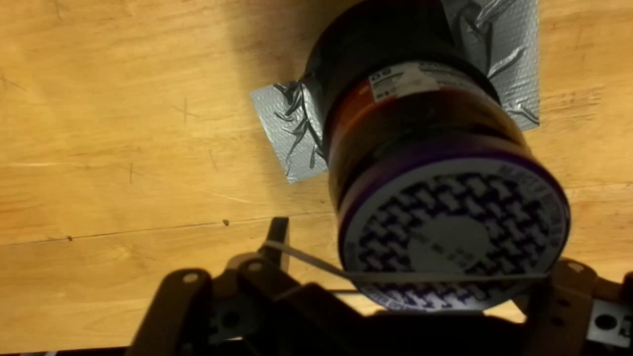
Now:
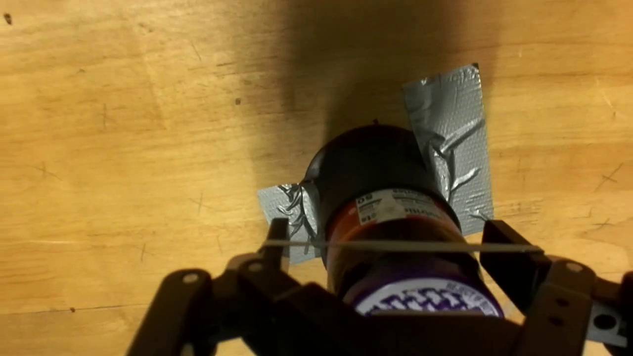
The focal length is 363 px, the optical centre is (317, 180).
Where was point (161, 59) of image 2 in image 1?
out of view
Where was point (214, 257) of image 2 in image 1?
[209, 175]
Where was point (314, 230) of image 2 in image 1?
[320, 136]
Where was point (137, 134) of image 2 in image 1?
[99, 25]
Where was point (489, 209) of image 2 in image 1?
[534, 103]
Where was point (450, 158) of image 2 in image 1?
[487, 35]
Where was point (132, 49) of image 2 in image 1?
out of view
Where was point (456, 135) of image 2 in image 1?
[496, 2]
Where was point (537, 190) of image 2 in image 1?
[598, 73]
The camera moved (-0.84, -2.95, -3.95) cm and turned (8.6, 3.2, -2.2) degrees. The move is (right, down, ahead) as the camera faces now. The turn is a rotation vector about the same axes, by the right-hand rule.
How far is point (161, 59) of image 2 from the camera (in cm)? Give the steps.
Same point in image 1: out of view, so can't triangulate
Depth ~ 22.5 cm
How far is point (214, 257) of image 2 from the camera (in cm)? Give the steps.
Same point in image 1: (209, 175)
Lens distortion: small
Corrected for the turn = (209, 175) rotated by (-8.6, -3.2, 2.2) degrees = (185, 226)
Parallax in y = 226 - 257 = -31 px
Pixels from centre = 226 - 180 = 46 px
Depth = (focal length * move down - pixels from centre * move ahead) / parallax = (363 * (-2.95) - 46 * (-3.95)) / (-31) = (-1070.85 - (-181.7)) / (-31) = -889.15 / (-31) = 28.7 cm
